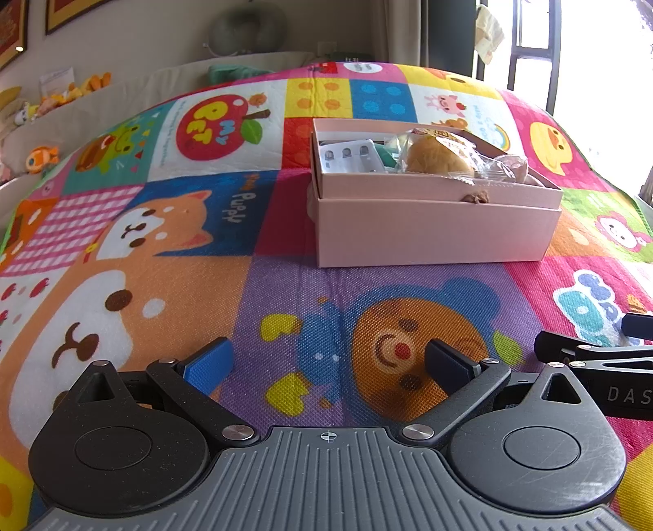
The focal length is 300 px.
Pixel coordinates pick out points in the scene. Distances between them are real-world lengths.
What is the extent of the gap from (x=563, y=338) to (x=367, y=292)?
0.12 metres

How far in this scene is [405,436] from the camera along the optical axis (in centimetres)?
6.0

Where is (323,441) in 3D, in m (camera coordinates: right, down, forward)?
(-0.001, 0.037, 0.058)

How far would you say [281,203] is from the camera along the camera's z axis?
294mm

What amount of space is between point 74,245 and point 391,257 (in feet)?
1.10

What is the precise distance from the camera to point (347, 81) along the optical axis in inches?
16.81

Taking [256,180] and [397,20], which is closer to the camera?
[256,180]

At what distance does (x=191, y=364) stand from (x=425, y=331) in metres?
0.12

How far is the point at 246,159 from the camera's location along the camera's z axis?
382 millimetres

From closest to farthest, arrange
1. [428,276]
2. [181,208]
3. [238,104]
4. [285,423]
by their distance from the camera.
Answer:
1. [285,423]
2. [428,276]
3. [181,208]
4. [238,104]

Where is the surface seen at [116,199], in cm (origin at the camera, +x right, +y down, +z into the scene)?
(-29.2, -9.6, 34.1)

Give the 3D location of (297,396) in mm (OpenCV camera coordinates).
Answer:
(-14, 59, 135)

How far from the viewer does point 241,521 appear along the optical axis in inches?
1.41

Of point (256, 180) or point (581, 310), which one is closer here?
point (581, 310)

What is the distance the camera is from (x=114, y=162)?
37.5 cm

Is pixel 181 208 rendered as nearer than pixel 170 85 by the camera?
Yes

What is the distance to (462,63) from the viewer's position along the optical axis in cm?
82.9

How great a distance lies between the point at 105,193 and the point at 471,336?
0.48 metres

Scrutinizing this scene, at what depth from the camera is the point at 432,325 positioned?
17.1 centimetres

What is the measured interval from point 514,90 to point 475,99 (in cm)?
283.1

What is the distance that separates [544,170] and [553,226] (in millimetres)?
305

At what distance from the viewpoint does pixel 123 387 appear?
6.9cm

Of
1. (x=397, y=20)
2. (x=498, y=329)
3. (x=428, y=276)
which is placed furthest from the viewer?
(x=397, y=20)
